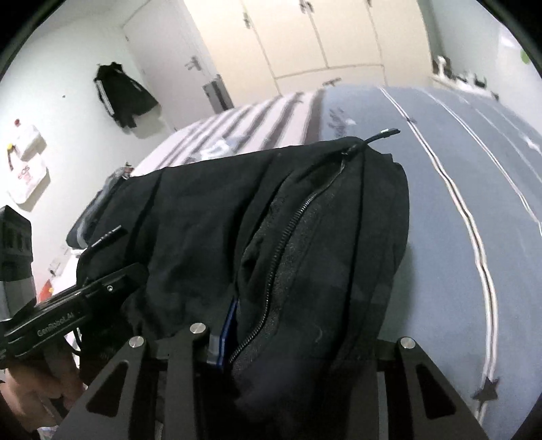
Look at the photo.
I'd like the distance from the camera to the zipper near (288,234).
1: 16.3 cm
2: 47.5 cm
3: 9.6 cm
4: 27.9 cm

3

From this vantage point, how far off is point (344,248)?
1: 4.7 cm
2: 26.5 cm
3: 14.9 cm
4: 8.3 cm

4

Which of point (128,155) and point (117,98) is at the front, depth-wise?
1: point (128,155)
2: point (117,98)

2

